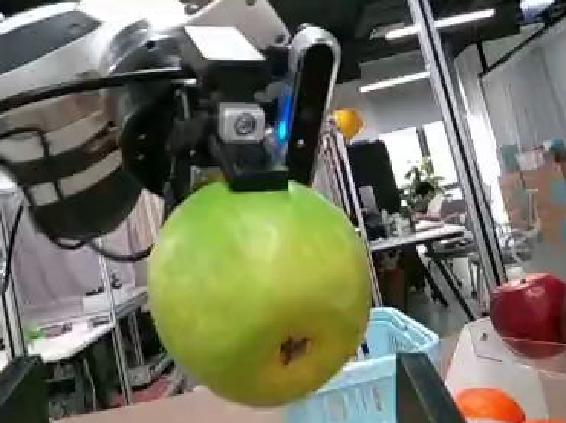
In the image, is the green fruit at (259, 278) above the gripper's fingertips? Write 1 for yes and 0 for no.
1
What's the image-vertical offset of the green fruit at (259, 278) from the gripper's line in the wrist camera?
up: 0.9 centimeters
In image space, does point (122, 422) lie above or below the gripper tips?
below
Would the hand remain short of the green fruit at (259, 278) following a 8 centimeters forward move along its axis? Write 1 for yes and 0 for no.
0
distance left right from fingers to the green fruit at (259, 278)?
right: 0.8 centimeters
